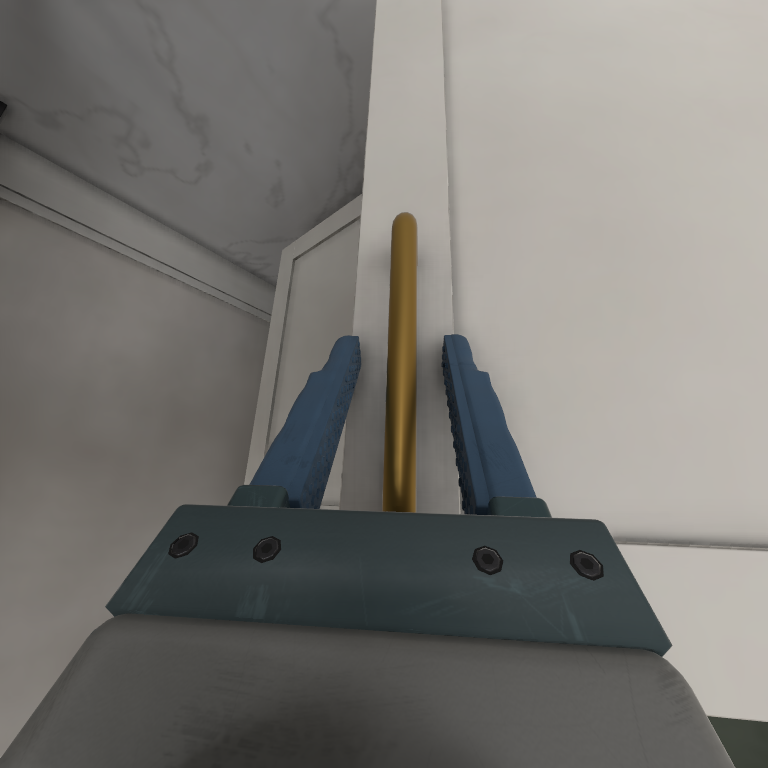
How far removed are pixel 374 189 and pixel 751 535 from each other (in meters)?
0.257

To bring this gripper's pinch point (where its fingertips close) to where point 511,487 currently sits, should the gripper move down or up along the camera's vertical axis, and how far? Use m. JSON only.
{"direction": "down", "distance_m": 0.041}

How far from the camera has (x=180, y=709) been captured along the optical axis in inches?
1.54

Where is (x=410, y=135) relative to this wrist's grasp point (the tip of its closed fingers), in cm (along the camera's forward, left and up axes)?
(5.9, -0.9, 15.2)

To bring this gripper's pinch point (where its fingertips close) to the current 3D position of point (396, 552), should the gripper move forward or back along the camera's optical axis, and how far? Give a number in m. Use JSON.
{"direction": "back", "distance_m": 0.112}

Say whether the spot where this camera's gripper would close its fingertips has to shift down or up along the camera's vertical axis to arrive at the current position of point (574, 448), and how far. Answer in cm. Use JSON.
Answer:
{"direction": "down", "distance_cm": 4.7}

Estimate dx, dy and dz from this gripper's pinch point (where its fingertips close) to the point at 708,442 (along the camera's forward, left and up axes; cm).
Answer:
(-1.6, -13.9, -4.3)

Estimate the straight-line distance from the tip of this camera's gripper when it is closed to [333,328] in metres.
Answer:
0.467

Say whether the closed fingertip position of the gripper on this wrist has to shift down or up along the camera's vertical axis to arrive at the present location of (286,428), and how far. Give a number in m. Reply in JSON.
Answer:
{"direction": "down", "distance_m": 0.031}

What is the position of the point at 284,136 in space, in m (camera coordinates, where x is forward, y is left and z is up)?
(0.667, 0.200, 0.497)

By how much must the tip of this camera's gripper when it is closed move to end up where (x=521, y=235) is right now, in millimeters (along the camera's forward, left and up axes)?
(31, -73, 72)

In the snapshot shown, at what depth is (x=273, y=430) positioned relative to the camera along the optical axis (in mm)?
648

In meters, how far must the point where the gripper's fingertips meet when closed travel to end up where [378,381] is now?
0.020

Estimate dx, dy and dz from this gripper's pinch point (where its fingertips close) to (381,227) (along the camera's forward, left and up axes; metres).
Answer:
(0.036, 0.010, 0.079)

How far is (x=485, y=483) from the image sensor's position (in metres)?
0.081

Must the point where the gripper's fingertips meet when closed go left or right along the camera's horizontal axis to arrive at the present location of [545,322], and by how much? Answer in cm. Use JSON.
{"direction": "right", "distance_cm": 7.8}

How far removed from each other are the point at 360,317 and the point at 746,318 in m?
0.197

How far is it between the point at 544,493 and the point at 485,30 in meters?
0.351

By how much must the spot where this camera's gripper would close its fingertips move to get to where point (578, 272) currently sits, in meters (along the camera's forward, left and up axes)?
(0.019, -0.100, 0.046)

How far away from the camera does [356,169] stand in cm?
72.9
